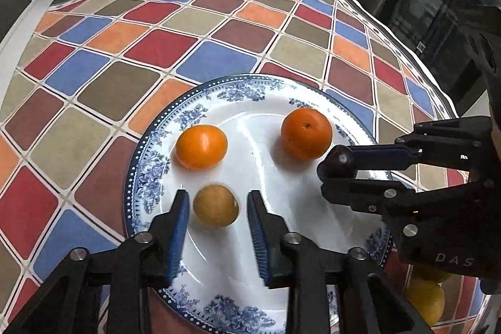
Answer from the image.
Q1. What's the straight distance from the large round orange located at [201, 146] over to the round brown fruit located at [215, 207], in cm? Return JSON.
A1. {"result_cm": 4.4}

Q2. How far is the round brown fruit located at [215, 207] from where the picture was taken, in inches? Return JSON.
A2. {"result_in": 4.6}

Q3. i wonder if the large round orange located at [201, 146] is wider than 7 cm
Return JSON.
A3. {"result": false}

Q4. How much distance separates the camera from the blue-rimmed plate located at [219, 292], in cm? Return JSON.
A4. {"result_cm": 11.5}

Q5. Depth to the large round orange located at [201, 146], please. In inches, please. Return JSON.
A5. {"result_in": 5.8}

